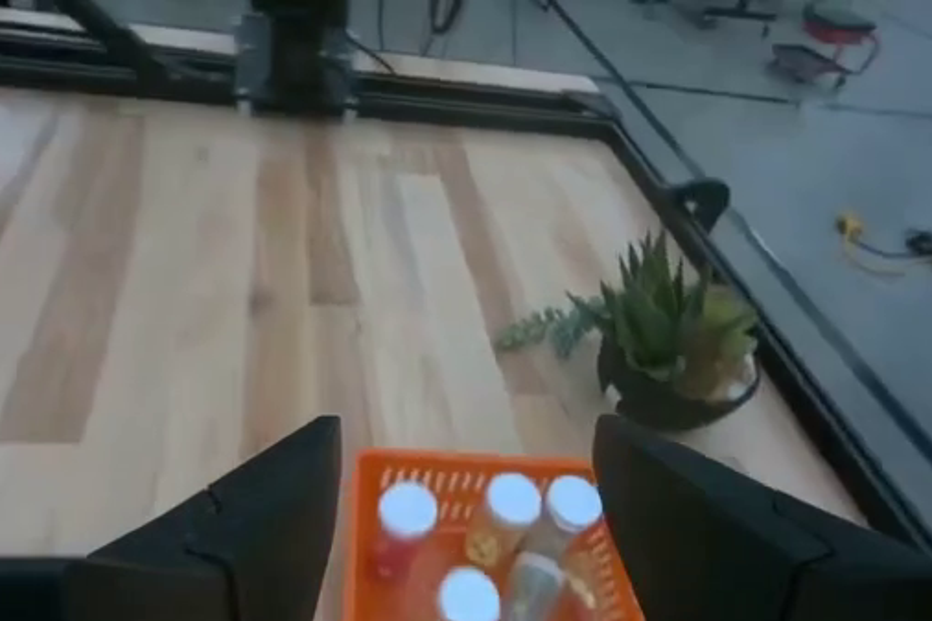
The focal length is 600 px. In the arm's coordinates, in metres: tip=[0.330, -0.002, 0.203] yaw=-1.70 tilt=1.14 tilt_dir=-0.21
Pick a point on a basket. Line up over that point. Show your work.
Basket: pixel (514, 483)
Going straight down, the gripper lands: below the image
Error right in the image ≈ 0.069 m
Error up in the image ≈ 0.087 m
Image right, in the arm's axes = (cos(yaw), sin(yaw)) = (cos(-1.70), sin(-1.70)) = (-0.129, -0.992)
Image up, in the arm's axes = (-sin(yaw), cos(yaw)) = (0.992, -0.129)
Move = error right × image right + error up × image up = 0.069 × (-0.129, -0.992) + 0.087 × (0.992, -0.129) = (0.077, -0.080) m
New position = tip + move = (0.330, -0.002) + (0.077, -0.080) = (0.407, -0.082) m
Distance to move = √(0.077² + (-0.080)²) = 0.111 m
Lined up before moving (within 0.02 m)? 0.111 ≥ 0.02, so no
